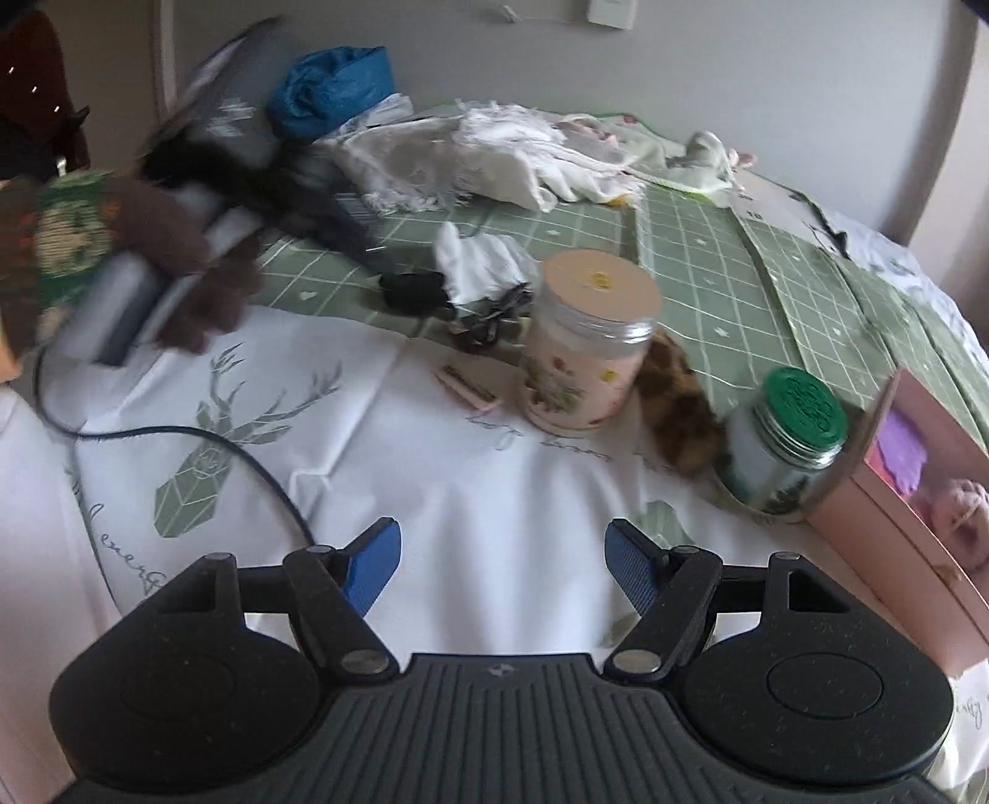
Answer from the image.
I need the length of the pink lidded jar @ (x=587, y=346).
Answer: 116 mm
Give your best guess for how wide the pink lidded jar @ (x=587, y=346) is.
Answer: 70 mm
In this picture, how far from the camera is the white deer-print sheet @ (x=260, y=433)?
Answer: 259 mm
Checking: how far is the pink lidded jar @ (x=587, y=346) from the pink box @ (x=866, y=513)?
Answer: 212 mm
